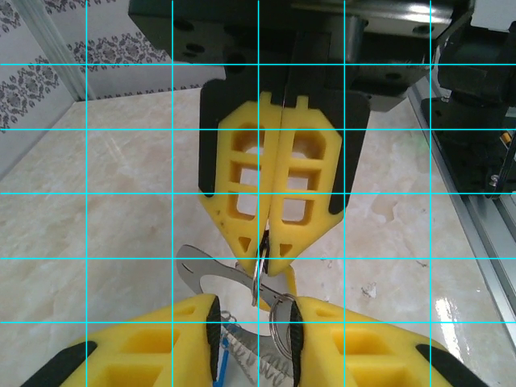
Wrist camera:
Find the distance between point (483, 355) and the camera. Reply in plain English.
About 0.247 m from the camera.

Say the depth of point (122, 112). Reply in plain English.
That's 0.657 m.

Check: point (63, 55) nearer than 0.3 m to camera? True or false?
false

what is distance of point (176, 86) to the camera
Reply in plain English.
It's roughly 0.765 m from the lens.

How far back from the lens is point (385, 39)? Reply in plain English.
Looks like 0.109 m.

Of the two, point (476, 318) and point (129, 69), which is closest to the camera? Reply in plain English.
Should be point (476, 318).

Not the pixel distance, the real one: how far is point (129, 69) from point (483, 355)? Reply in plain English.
About 0.812 m, straight-line.

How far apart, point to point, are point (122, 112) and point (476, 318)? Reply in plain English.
Around 0.665 m.

